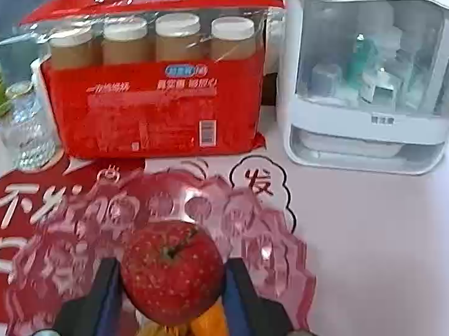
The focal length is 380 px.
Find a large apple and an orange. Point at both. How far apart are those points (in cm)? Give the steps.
Large apple: at (171, 262), depth ~ 10.8 cm
Orange: at (208, 328), depth ~ 30.5 cm
Gap in the image plane ~ 11.5 cm
Depth gap = 30.5 - 10.8 = 19.7 cm
Straight-line distance = sqrt(gap in the image plane**2 + depth gap**2) = sqrt(11.5**2 + 19.7**2) = 22.8 cm
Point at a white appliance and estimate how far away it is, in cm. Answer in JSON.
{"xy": [383, 26], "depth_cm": 36.6}
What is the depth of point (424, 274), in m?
0.36
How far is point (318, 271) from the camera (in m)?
0.38
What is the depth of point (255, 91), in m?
0.48
